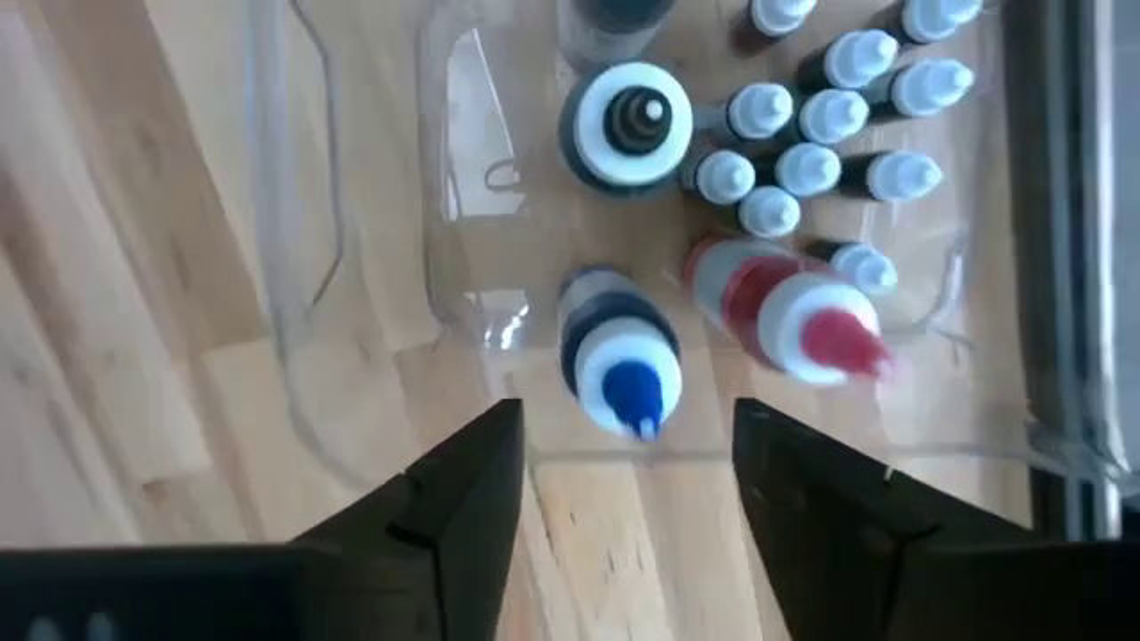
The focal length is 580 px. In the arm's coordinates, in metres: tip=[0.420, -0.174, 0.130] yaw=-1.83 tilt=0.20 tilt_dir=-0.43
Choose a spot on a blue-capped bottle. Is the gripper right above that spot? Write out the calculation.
Blue-capped bottle: pixel (618, 353)
Going straight down, the gripper lands at: (617, 369)
Offset right in the picture: about 0.000 m
Offset up in the picture: about 0.004 m
Picture right, in the arm's axes = (cos(yaw), sin(yaw)) = (cos(-1.83), sin(-1.83)) = (-0.256, -0.967)
Picture up, in the arm's axes = (-sin(yaw), cos(yaw)) = (0.967, -0.256)
Move = offset right * picture right + offset up * picture up = 0.000 * (-0.256, -0.967) + 0.004 * (0.967, -0.256) = (0.004, -0.001) m
Goal = tip + move = (0.420, -0.174) + (0.004, -0.001) = (0.424, -0.175) m
Length of the move = sqrt(0.004^2 + (-0.001)^2) = 0.004 m
Lined up (within 0.02 m)? 0.004 < 0.02, so yes
